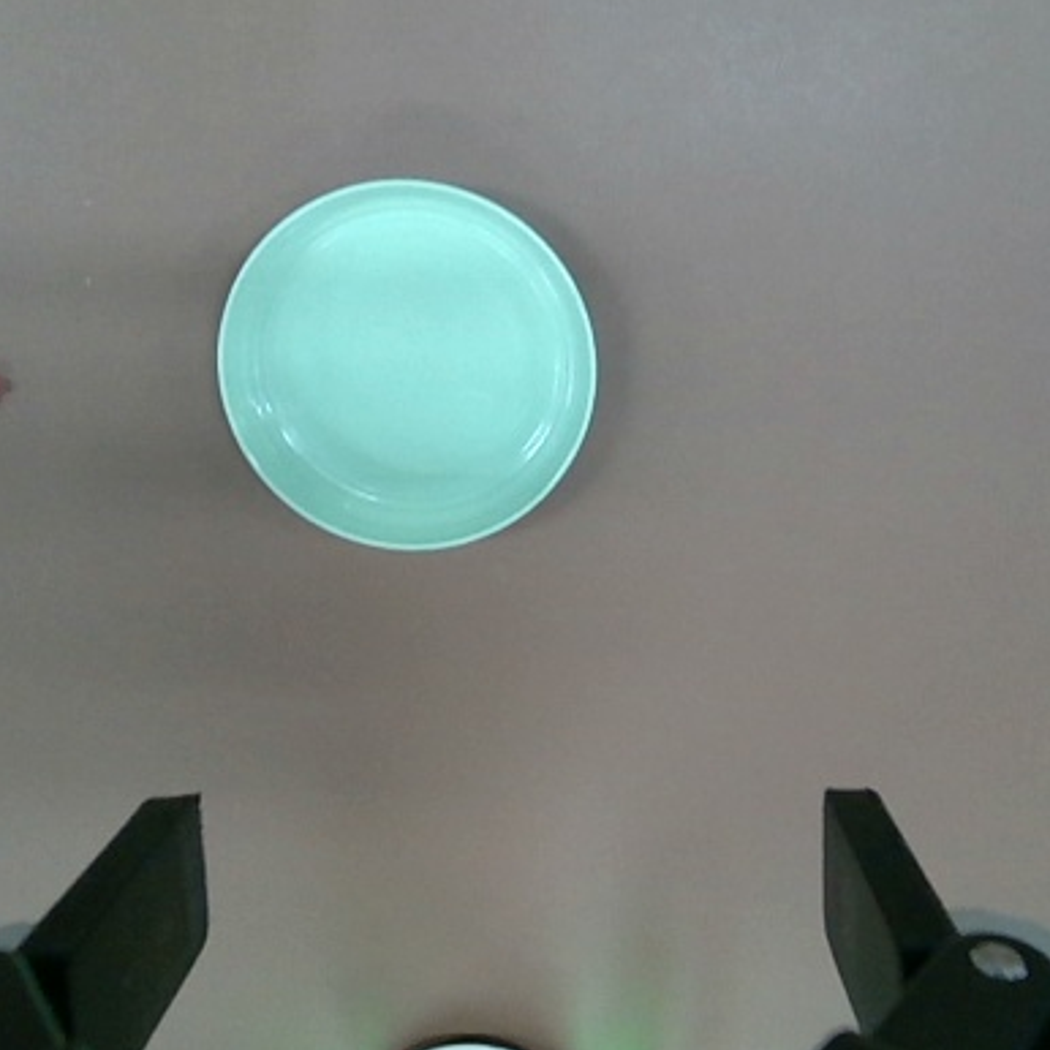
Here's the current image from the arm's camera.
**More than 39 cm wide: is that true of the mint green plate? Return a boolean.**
false

